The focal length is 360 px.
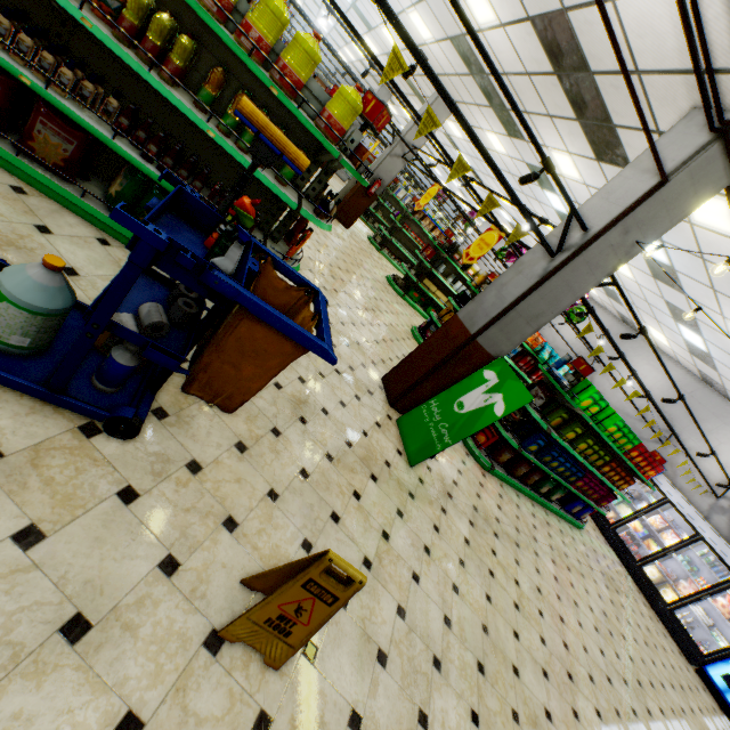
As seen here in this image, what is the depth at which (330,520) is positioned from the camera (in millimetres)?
2994

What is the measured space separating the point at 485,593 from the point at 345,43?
2417 cm

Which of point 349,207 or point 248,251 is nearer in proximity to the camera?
point 248,251

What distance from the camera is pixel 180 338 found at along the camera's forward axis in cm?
215

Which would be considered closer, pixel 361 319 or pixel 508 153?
pixel 361 319

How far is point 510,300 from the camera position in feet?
15.4

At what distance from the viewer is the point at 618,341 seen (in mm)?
13867

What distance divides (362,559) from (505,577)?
2615 millimetres

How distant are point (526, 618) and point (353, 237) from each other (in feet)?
38.1

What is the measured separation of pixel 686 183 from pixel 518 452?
15.9ft

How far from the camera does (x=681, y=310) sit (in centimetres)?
868

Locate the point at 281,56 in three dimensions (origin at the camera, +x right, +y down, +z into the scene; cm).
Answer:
(-68, -248, 294)

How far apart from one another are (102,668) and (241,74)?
420 cm

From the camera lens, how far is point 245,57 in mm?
2715

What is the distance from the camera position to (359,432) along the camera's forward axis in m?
4.28

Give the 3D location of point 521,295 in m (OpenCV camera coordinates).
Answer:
(1.98, -0.87, 4.60)

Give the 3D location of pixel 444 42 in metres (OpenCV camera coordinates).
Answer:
(1.84, -7.48, 8.47)

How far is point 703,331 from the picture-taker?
8531 mm

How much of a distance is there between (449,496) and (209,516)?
3.49 m

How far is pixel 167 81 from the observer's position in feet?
9.32

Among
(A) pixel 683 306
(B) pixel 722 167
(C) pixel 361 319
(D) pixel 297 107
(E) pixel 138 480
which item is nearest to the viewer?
(E) pixel 138 480

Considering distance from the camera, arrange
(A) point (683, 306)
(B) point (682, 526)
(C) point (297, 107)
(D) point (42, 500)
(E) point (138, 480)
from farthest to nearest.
(B) point (682, 526) > (A) point (683, 306) > (C) point (297, 107) > (E) point (138, 480) > (D) point (42, 500)
